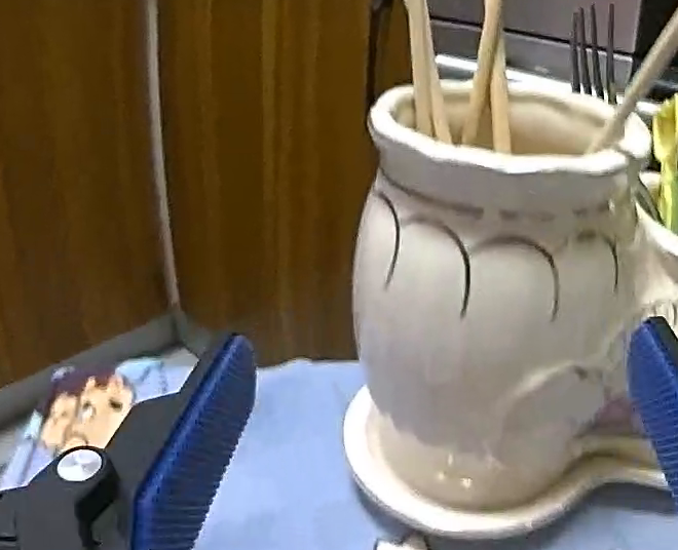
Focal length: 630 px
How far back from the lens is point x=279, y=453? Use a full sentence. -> From the lens, point x=279, y=453 is about 25.8 cm away.
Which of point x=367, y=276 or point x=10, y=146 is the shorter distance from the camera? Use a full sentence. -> Weighing point x=367, y=276 against point x=10, y=146 for camera distance, the nearer is point x=367, y=276.
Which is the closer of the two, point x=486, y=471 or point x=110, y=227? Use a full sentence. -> Comparing how far point x=486, y=471 and point x=110, y=227 are from the camera, the nearer is point x=486, y=471.
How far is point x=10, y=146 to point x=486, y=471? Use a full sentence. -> The distance separating point x=10, y=146 and point x=486, y=471 is roughly 76.8 cm.
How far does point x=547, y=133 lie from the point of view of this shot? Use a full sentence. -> Relative to the camera, point x=547, y=133 sits at a depth of 20.5 cm.
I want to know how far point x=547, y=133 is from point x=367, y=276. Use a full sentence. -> Measured point to point, point x=547, y=133 and point x=367, y=276 are 8.1 cm apart.
